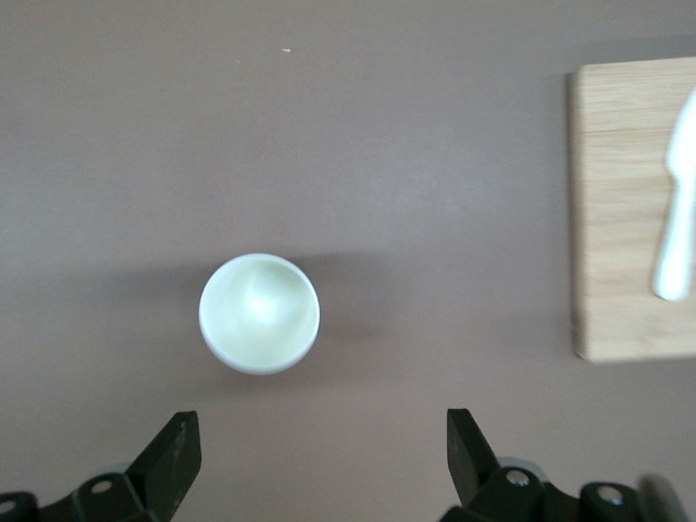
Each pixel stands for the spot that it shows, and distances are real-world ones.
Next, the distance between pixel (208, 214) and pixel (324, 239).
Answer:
3.8 in
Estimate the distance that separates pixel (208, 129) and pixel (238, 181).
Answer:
1.9 in
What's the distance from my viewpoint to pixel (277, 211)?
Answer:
13.5 in
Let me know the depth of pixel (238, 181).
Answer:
13.4 in
